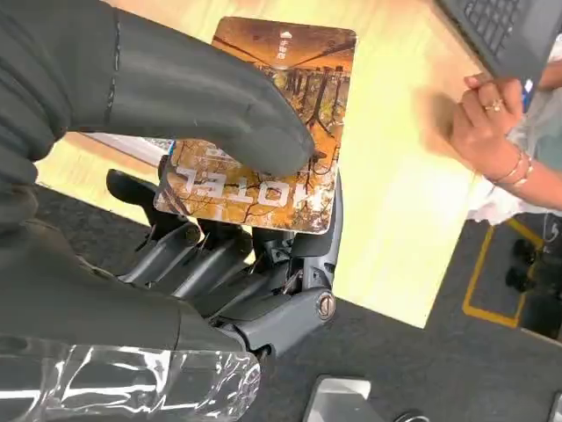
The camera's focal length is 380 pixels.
From the camera, how far is the point at 518,206 (metres)?
0.9
I'm wondering how far the point at 334,362 is from the point at 450,342. Give it in metres.
0.8
Camera-wise, the point at 478,278 or the point at 465,202, which is closer?
point at 465,202
Q: distance between the point at 465,202 and the point at 522,375 (metres)?
2.5
Give me the depth of the point at 334,362. Give it in metres.
1.5
The point at 518,206 to the point at 435,208, how far (metres)?
0.6
For this image, determine the depth of the point at 522,375. Give it in metres.
2.4
Is the point at 450,342 at less than 4.4 m from the camera?
Yes
